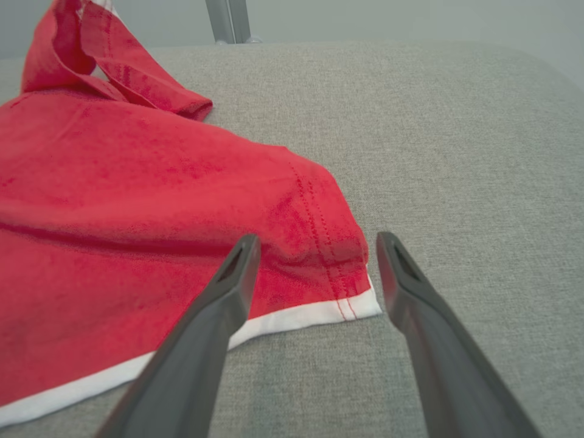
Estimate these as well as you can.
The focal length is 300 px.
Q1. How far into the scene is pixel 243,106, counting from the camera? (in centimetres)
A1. 22.1 cm

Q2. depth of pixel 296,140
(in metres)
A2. 0.197 m

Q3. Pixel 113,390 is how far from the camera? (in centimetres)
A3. 12.1 cm

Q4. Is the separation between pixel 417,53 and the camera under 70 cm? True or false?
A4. True

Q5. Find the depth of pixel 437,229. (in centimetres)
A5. 15.5 cm

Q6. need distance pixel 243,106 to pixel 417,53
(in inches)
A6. 7.3 in

